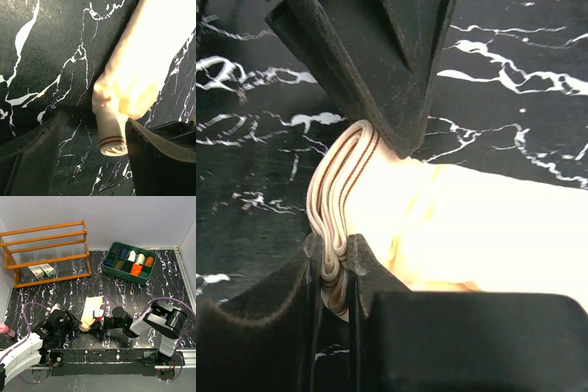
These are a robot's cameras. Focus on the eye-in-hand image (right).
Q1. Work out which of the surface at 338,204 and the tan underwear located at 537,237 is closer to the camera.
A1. surface at 338,204

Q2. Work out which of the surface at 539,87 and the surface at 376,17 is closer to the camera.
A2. surface at 376,17

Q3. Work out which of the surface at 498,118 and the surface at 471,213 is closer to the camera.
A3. surface at 471,213

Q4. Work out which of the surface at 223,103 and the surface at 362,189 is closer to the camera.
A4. surface at 362,189

